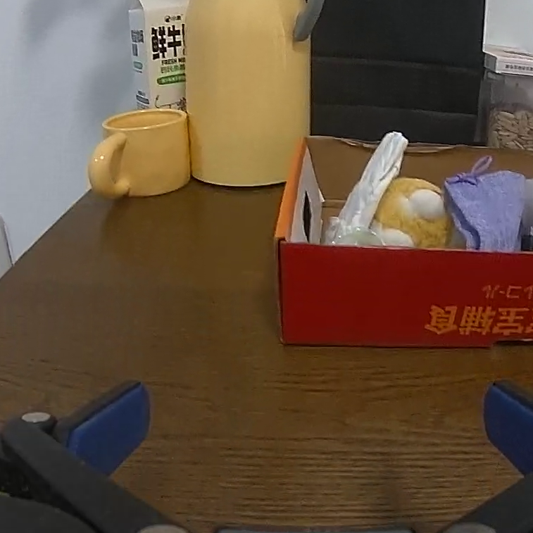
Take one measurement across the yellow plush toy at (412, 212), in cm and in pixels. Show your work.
Actual size ≈ 4.6 cm
Endpoints: (377, 209), (448, 216)
Size in pixels = sqrt((448 - 377)^2 + (216 - 209)^2) = 71 px
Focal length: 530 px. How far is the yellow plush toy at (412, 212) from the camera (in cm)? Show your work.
Distance = focal length * actual size / size in pixels = 530 * 4.6 / 71 = 34.3 cm
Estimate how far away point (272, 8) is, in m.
0.484
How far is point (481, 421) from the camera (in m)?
0.262
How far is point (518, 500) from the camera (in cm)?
6.7
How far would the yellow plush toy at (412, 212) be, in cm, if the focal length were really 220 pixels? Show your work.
Distance = focal length * actual size / size in pixels = 220 * 4.6 / 71 = 14.3 cm
